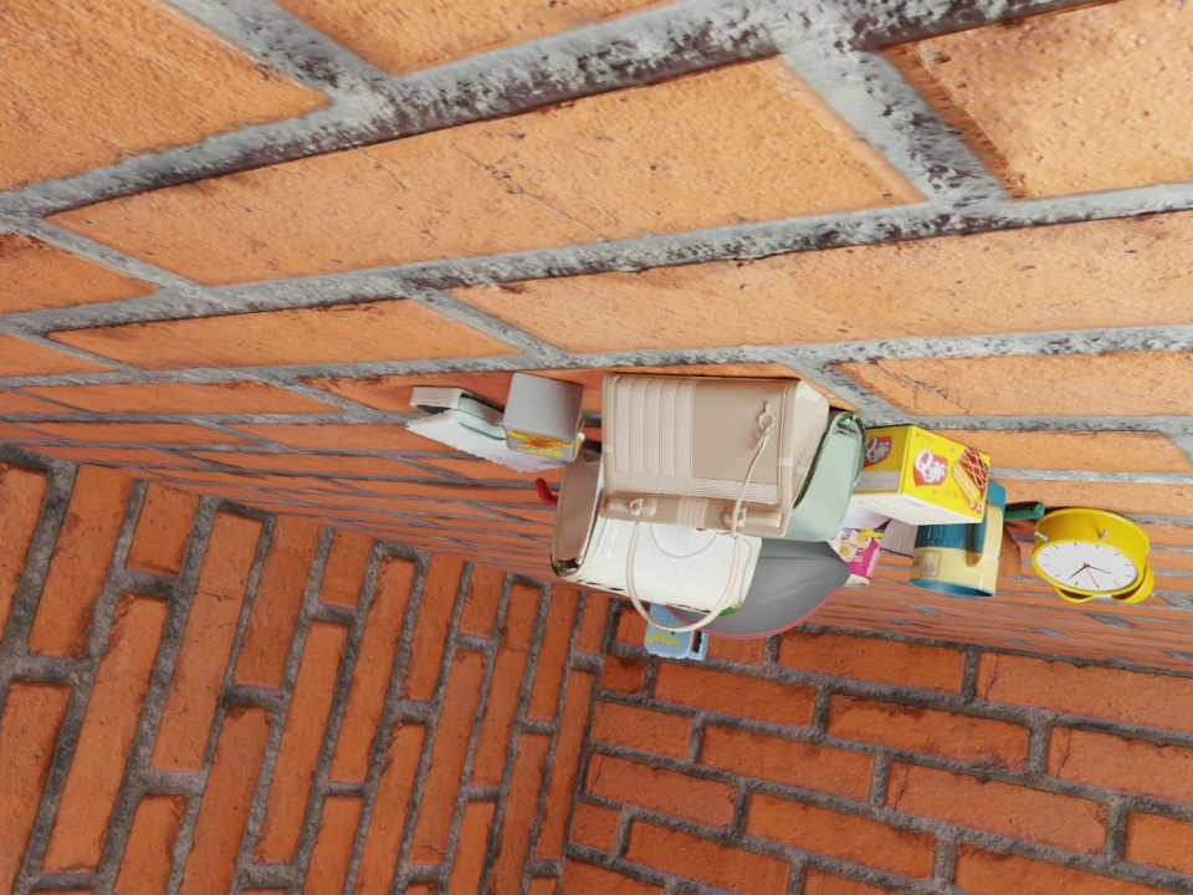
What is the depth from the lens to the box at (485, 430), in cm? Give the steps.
Edges: (410, 404), (561, 462)
True size across the line of sight ≈ 16.6 cm
Size in the image = √((561 − 410)² + (462 − 404)²) = 162 px
Focal length ≈ 1140 px
Distance from the camera = focal length × true size / size in the image = 1140 × 16.6 / 162 = 116.8 cm
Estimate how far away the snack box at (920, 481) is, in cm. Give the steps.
Edges: (859, 475), (989, 475)
True size across the line of sight ≈ 11.2 cm
Size in the image = 989 − 859 = 130 px
Distance from the camera = focal length × true size / size in the image = 1140 × 11.2 / 130 = 98.2 cm
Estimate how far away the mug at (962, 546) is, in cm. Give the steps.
Edges: (988, 481), (988, 597)
True size across the line of sight ≈ 11.0 cm
Size in the image = 597 − 481 = 116 px
Distance from the camera = focal length × true size / size in the image = 1140 × 11.0 / 116 = 108.1 cm
